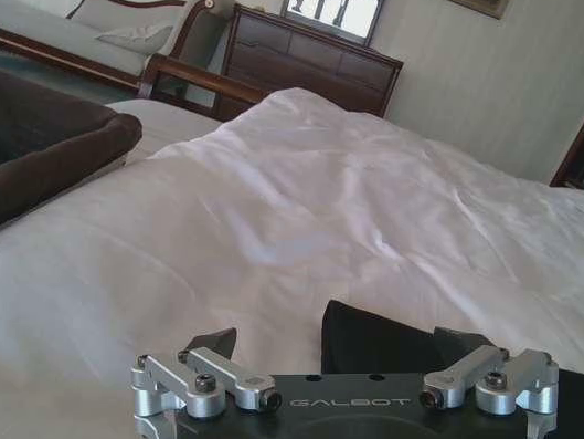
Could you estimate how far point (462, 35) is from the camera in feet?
10.334

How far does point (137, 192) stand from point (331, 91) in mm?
2749

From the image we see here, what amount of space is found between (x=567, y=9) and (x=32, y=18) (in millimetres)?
3559

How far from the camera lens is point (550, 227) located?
0.818m

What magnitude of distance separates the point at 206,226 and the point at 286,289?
7.9 centimetres

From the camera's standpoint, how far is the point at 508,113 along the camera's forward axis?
3282mm

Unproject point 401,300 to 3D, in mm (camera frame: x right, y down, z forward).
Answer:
(97, 72, 379)

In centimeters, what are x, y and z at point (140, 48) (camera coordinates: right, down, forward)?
(-93.4, -105.8, 277.9)

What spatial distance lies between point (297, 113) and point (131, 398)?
0.935m

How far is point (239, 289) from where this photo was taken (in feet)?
0.985

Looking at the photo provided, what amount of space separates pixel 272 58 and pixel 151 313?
2.875 m

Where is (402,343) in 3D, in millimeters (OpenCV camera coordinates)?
(74, 83, 286)

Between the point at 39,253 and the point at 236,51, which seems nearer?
the point at 39,253

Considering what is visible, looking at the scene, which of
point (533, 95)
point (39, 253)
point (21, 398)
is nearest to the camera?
point (21, 398)

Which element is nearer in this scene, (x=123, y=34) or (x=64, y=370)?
(x=64, y=370)

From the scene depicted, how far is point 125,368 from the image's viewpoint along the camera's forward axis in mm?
202

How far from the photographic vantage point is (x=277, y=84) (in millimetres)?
2944

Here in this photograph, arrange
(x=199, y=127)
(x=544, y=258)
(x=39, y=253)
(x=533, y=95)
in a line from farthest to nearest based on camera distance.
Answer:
(x=533, y=95) → (x=199, y=127) → (x=544, y=258) → (x=39, y=253)

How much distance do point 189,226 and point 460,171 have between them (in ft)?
3.036

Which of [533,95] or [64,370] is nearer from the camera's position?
[64,370]

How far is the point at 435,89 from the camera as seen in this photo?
3292 mm

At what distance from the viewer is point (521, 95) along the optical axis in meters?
3.231

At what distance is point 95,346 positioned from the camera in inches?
7.96
